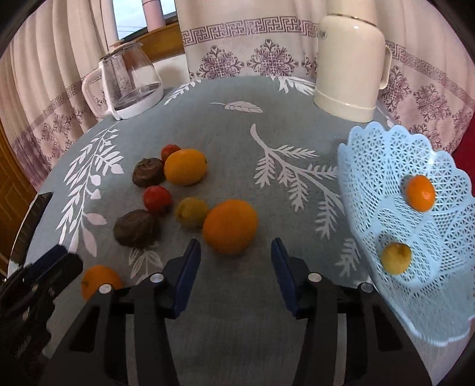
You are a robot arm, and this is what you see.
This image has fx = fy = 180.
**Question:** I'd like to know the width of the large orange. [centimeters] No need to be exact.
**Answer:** Maybe 4 cm.

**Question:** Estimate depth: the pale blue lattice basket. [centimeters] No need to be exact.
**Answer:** I'd estimate 15 cm.

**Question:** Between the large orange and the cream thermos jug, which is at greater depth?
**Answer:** The cream thermos jug.

